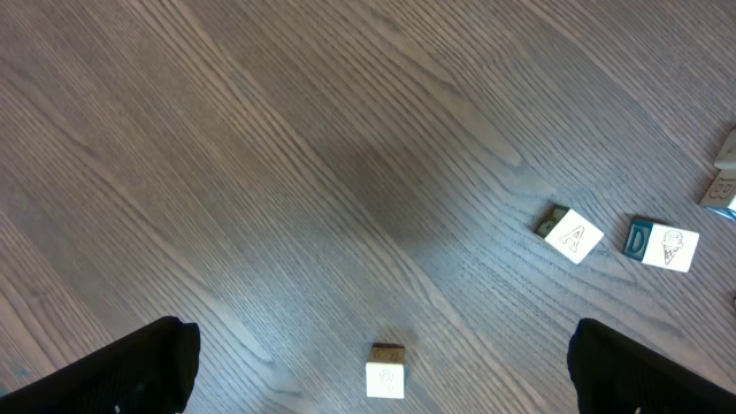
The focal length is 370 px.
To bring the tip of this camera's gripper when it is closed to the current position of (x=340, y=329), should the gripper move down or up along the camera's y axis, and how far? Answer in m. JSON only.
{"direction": "down", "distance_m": 0.076}

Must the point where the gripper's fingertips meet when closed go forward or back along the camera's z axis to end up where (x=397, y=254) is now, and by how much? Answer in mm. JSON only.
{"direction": "forward", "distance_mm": 229}

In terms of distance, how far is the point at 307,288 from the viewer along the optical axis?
1.112ft

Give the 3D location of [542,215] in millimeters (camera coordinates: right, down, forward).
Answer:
(141, 6, 303)

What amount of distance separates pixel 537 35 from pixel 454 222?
0.16 meters

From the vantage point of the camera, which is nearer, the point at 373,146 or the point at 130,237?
the point at 373,146

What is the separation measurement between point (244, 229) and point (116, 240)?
0.14 metres

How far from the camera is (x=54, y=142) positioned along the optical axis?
1.204 feet

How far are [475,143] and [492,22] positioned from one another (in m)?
0.10

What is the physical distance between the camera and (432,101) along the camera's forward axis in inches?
12.18

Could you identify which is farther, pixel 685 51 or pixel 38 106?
pixel 38 106

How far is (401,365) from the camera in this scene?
0.30 m

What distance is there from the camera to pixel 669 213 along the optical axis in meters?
0.29

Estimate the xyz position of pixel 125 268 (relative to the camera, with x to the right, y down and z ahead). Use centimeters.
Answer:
(-24.1, 6.0, 36.7)

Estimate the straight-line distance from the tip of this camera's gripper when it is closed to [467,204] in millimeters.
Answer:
235

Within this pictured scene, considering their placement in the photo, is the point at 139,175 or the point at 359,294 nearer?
the point at 359,294

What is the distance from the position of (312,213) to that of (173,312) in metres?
0.17

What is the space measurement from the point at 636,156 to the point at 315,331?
30.4 centimetres

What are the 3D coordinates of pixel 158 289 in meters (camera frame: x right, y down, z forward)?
(-0.207, 0.080, 0.363)

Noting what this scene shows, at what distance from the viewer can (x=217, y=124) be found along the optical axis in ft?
1.11

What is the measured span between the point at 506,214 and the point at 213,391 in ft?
1.06

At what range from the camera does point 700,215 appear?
28.5cm

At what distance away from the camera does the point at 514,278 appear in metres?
0.31

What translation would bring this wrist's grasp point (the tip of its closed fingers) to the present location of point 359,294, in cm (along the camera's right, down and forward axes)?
(-0.8, 4.4, 23.7)

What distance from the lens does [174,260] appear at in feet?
1.17
